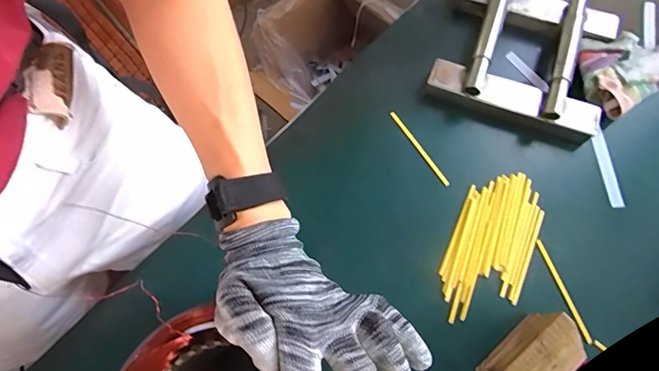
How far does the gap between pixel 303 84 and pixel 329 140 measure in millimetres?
582

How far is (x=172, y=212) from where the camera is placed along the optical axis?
1.594ft

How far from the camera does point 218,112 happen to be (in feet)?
0.942

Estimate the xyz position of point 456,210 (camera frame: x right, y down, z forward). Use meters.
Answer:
(0.142, 0.028, 0.460)

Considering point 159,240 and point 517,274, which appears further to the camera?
point 159,240

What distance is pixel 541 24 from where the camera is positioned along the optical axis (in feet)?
1.702

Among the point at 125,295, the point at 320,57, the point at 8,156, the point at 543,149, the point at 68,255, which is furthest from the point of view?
the point at 320,57

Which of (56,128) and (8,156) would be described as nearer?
(8,156)

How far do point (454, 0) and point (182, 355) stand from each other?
51.7cm

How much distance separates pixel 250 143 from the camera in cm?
30.3

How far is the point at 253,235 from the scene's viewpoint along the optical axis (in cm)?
28.5

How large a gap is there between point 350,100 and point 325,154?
8.0 centimetres

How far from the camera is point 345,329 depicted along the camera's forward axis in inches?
9.86

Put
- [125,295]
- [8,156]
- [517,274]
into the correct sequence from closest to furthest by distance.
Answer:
[8,156], [517,274], [125,295]

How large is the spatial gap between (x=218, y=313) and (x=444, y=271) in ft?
0.863

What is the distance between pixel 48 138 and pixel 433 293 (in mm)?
375

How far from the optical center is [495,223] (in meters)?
0.449

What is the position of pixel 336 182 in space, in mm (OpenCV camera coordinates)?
(9, -3, 475)

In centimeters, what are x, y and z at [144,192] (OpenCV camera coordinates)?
(-21.2, 0.8, 47.2)

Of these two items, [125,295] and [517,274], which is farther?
[125,295]

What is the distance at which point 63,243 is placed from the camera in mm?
379

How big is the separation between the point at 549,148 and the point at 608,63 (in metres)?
0.119

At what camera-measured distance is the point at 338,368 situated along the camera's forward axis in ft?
0.777
